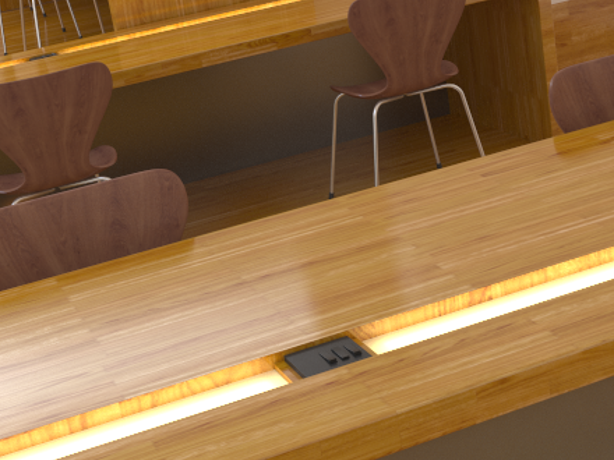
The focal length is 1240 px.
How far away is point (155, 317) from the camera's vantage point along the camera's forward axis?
69.2 inches

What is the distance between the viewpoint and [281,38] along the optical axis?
12.4 feet

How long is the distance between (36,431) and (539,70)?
303cm

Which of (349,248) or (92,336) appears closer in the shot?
(92,336)

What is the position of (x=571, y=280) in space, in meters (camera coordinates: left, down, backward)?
(-0.36, 0.07, -1.71)

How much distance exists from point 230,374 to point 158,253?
1.62ft

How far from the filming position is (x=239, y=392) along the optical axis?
5.06ft

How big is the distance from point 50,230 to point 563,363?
3.27 feet

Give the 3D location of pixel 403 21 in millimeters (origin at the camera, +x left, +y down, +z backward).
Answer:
(-286, -616, -3638)

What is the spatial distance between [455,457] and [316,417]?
18cm

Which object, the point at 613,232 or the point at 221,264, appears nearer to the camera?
the point at 613,232

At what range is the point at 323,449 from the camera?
1365mm

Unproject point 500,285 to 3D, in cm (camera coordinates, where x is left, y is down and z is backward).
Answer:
(-26, 7, -169)

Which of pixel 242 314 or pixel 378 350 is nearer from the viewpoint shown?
pixel 378 350

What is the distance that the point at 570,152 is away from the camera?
2182 millimetres

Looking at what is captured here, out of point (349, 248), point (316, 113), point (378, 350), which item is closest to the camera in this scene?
point (378, 350)

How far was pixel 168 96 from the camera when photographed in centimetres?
443

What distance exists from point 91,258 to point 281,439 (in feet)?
2.85

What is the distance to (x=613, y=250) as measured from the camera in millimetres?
1748

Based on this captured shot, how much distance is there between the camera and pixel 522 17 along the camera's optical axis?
4200 mm

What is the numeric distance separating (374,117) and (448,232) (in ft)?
6.05

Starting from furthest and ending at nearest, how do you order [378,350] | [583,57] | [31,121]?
[583,57] → [31,121] → [378,350]

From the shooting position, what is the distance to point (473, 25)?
453 centimetres
